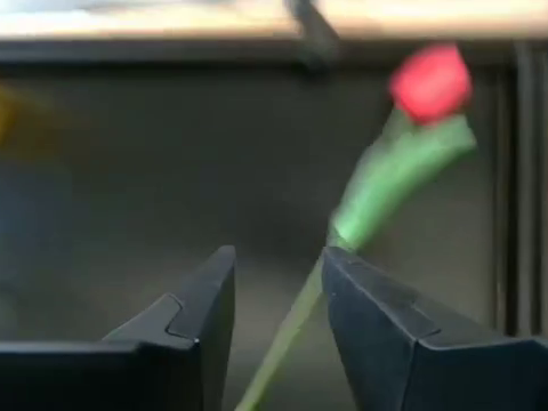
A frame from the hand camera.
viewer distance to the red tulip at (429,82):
24.1 cm
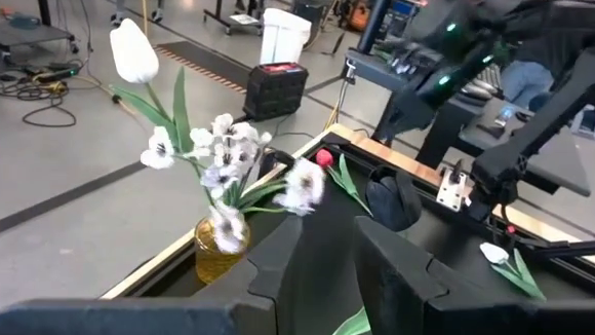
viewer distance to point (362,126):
300.8 cm
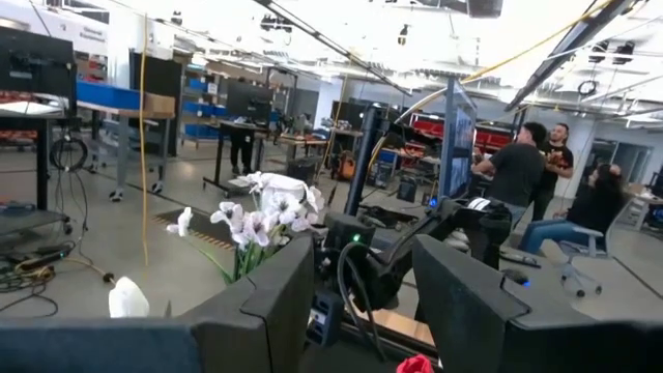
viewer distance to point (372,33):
538.2 cm
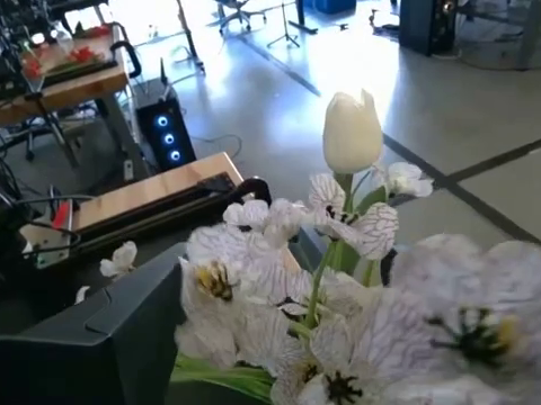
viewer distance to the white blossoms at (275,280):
11.0 cm
